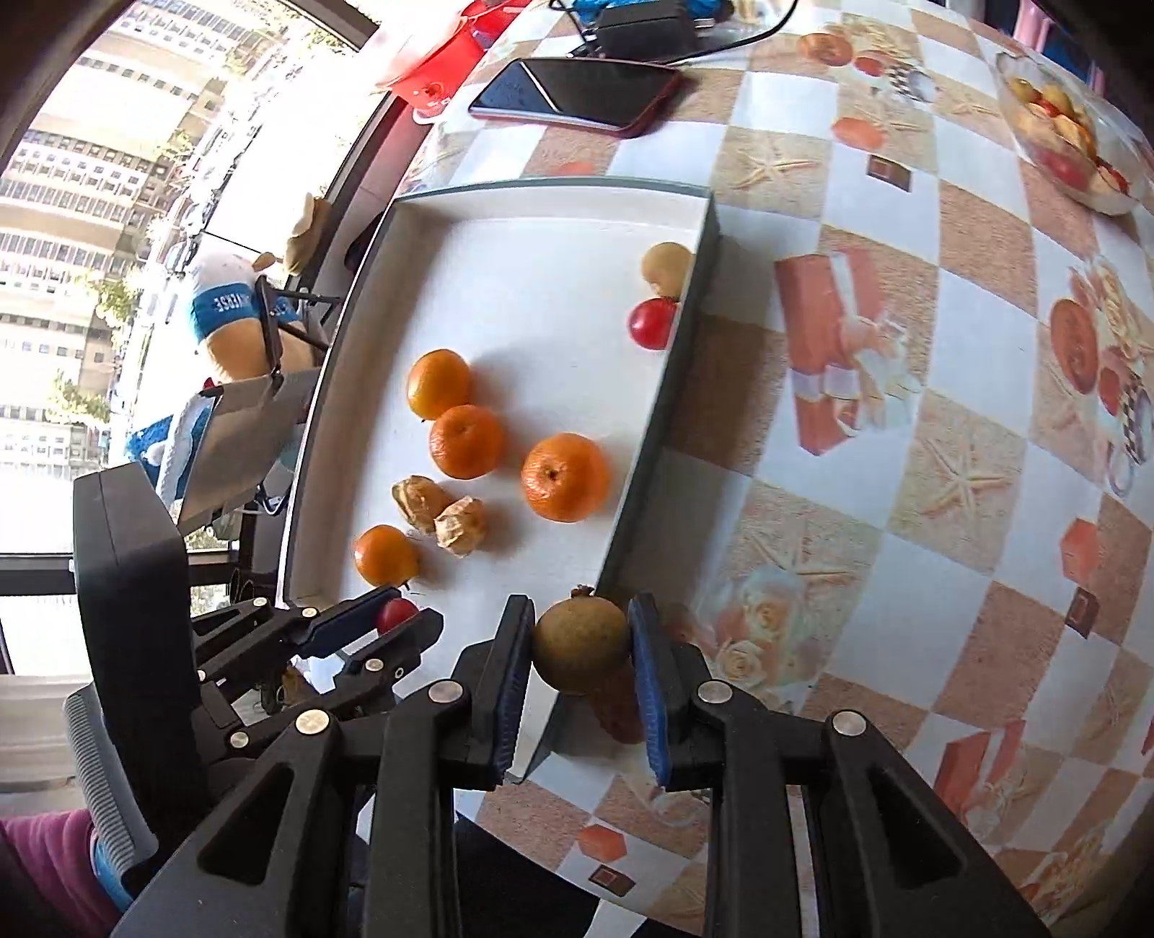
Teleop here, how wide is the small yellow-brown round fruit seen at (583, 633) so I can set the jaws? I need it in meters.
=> 0.027
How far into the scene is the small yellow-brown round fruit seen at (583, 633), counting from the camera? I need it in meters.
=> 0.108
